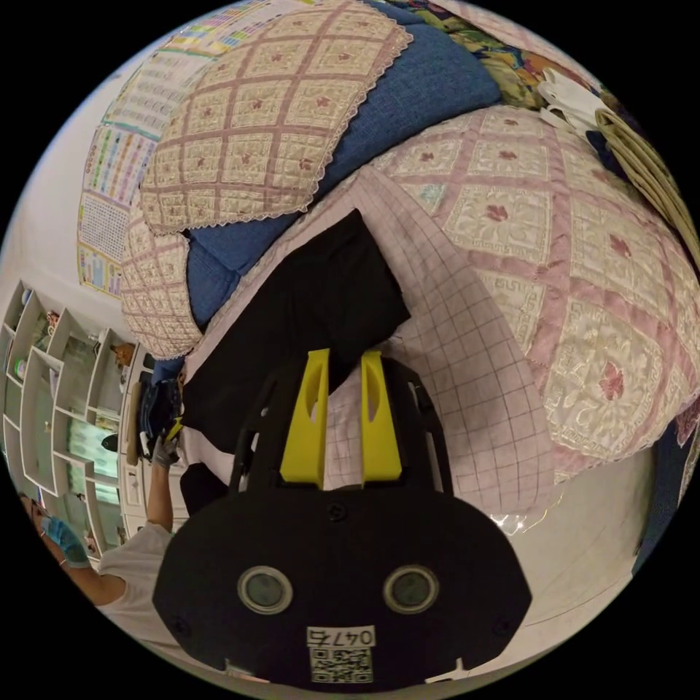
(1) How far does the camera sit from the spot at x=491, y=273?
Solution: Roughly 10.5 inches.
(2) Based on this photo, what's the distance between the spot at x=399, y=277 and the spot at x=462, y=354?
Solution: Roughly 7.1 inches.
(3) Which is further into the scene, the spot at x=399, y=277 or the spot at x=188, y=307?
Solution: The spot at x=188, y=307.
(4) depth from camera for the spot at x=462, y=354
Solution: Roughly 9.6 inches.
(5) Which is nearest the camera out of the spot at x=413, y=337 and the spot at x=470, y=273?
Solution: The spot at x=470, y=273.
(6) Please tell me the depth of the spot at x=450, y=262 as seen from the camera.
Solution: Roughly 10.6 inches.
